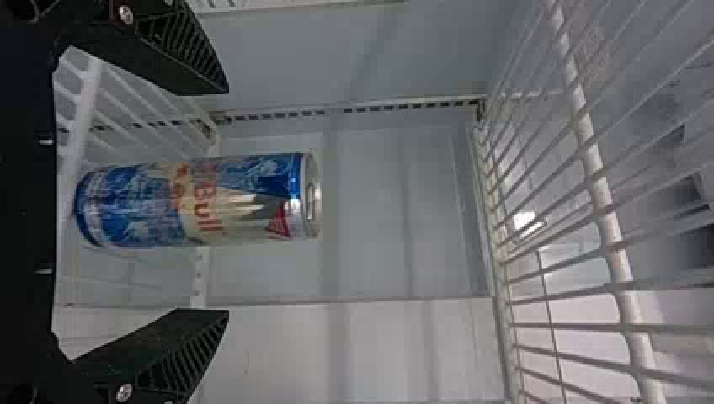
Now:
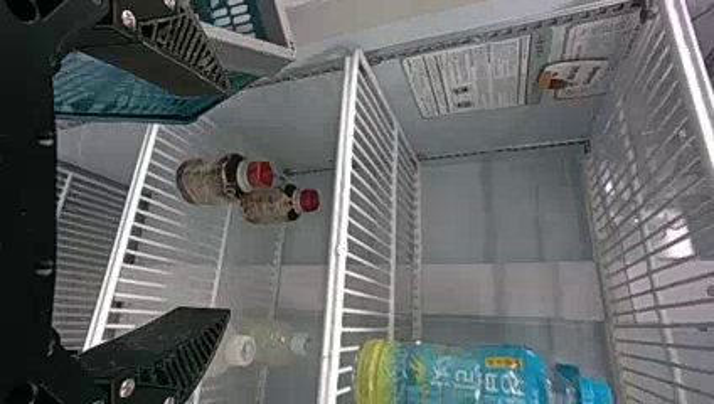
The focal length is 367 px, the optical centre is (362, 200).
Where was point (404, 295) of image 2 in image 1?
hidden
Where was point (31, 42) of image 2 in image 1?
on the gripper
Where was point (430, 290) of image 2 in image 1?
[218, 358]
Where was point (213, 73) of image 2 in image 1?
on the gripper
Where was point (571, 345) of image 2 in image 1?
out of view
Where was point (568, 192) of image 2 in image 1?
[452, 183]
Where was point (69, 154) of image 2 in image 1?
out of view
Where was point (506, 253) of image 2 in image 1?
[354, 284]
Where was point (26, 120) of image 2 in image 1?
on the gripper
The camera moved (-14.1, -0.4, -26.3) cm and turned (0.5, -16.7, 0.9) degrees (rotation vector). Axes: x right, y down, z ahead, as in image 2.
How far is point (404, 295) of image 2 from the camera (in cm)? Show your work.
Same point in image 1: hidden, so can't triangulate
Estimated depth ≈ 60.1 cm
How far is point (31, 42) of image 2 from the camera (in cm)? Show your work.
Same point in image 1: it moves with the camera, so can't triangulate
Estimated depth ≈ 7.0 cm
